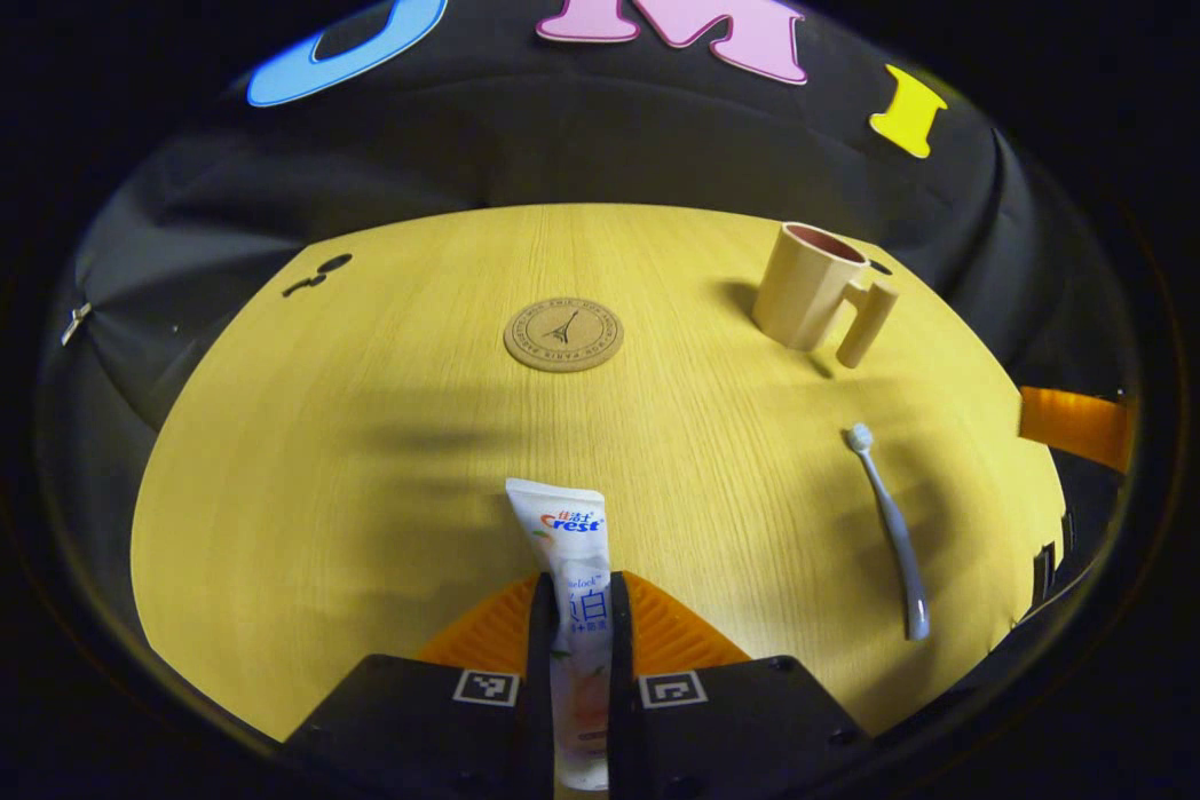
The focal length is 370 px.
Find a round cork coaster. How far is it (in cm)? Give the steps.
Position in the image: (563, 333)
Endpoints: (505, 334), (622, 334)
Apparent size = 622 - 505 = 117 px
True size ~ 9.0 cm
Depth = focal length * true size / apparent size = 370 * 9.0 / 117 = 28.5 cm
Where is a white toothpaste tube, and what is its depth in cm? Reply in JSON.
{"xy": [563, 513], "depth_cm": 14.5}
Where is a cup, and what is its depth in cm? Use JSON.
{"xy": [807, 287], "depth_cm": 22.6}
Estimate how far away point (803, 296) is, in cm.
23.5
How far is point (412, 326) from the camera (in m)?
0.28
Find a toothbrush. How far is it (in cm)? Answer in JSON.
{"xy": [858, 436], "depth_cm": 21.0}
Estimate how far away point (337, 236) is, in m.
0.43
